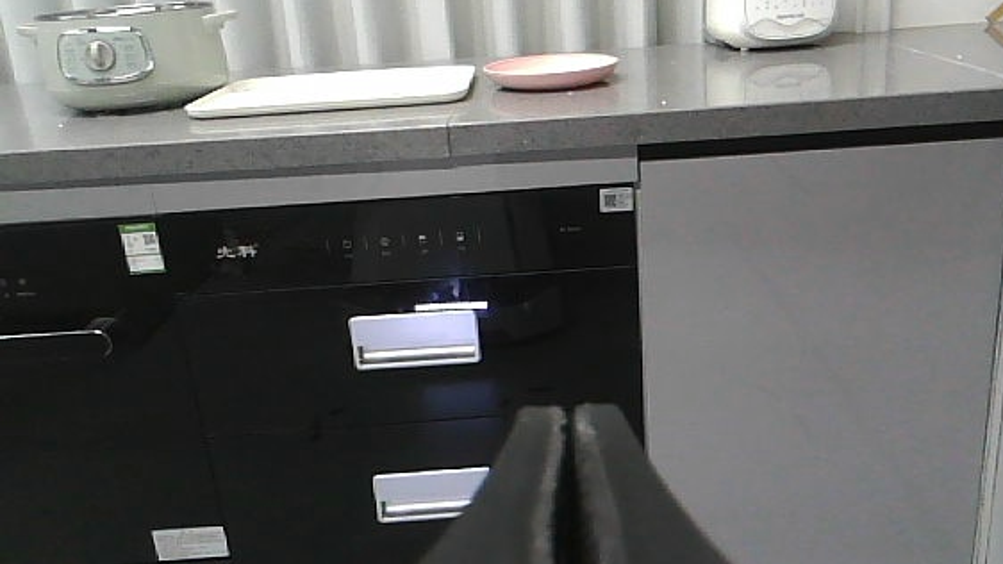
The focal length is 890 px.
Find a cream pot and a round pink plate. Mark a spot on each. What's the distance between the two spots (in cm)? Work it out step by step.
Cream pot: pixel (125, 56), depth ≈ 119.6 cm
Round pink plate: pixel (568, 72), depth ≈ 119.3 cm
Difference across the image ≈ 59.1 cm
Depth difference = 119.6 − 119.3 = 0.3 cm
Distance = √(difference across the image² + depth difference²) = √(59.1² + 0.3²) = 59.1 cm
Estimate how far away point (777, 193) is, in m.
1.08
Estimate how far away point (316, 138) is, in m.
1.04
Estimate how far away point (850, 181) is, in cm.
107.7
